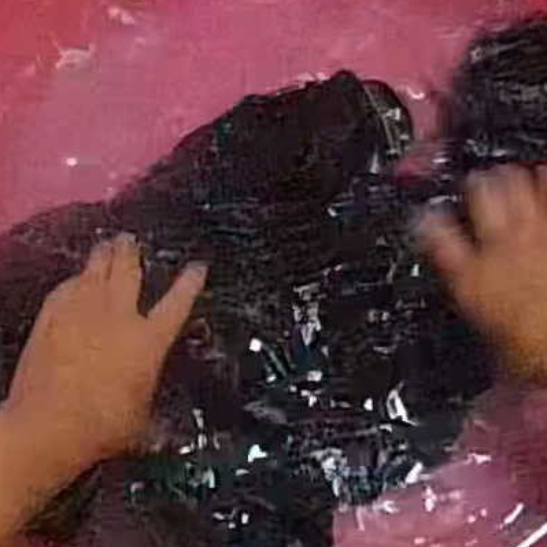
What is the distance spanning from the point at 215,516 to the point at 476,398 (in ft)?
0.54

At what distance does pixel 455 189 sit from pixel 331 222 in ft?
0.26

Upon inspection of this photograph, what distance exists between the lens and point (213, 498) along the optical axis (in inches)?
19.86

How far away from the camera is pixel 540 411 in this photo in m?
0.48

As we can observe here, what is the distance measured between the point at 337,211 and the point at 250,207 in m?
0.06

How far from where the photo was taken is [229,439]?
1.686 ft

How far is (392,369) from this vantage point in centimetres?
52.1

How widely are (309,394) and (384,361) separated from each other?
1.94 inches

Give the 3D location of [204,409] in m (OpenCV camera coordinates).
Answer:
(-0.040, 0.080, 0.515)

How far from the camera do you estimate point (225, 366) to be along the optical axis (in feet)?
1.71

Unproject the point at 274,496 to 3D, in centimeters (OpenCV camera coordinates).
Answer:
(0.1, 12.9, 51.0)

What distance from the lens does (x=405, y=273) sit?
52.6 cm

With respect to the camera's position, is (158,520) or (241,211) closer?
(158,520)

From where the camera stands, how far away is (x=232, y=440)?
0.51m

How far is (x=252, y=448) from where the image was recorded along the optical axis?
51.0 cm

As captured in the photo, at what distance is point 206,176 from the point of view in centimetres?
55.5

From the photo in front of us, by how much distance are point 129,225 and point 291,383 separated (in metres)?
0.14

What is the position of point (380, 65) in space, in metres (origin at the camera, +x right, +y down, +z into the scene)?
(0.072, -0.141, 0.576)

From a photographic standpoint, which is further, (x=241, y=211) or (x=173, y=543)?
(x=241, y=211)

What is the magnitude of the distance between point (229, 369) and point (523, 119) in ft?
0.80
